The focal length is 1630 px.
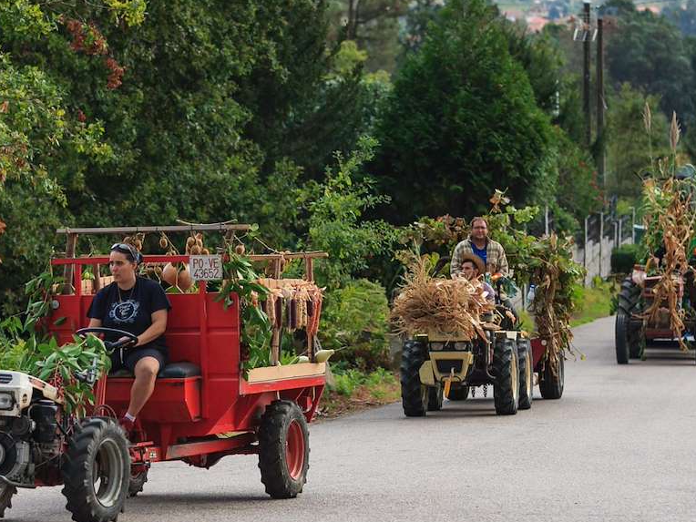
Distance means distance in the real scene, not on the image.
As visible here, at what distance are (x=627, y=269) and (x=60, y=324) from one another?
4108 cm

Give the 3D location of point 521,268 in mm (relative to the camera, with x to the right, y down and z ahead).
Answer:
(2326, 98, 21855)

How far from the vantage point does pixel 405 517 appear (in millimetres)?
11442

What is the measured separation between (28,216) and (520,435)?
925 centimetres

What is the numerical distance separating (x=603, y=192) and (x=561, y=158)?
39.7 feet

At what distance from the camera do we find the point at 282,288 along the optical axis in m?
12.6

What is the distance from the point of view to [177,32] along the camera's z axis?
2803 centimetres

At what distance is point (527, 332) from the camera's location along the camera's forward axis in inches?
846

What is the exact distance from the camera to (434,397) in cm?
2073

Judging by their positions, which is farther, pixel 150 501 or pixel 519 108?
pixel 519 108

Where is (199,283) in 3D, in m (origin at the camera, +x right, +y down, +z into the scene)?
(-1.15, 0.18, 12.55)

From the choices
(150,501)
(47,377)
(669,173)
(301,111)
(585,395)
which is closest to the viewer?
(47,377)

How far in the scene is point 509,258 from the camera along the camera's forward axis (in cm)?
2179

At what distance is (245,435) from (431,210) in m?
21.5

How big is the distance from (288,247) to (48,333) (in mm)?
19769

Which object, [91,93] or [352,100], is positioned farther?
[352,100]

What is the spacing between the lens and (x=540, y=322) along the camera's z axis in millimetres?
21998

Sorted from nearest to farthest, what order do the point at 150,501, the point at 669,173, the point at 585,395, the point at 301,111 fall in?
the point at 150,501, the point at 585,395, the point at 669,173, the point at 301,111

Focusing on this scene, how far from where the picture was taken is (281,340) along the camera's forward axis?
1274 centimetres

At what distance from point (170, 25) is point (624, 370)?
9.69 meters

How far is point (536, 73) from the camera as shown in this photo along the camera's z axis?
4767cm

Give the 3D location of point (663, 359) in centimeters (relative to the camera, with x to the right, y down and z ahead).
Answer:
(570, 178, 2945)
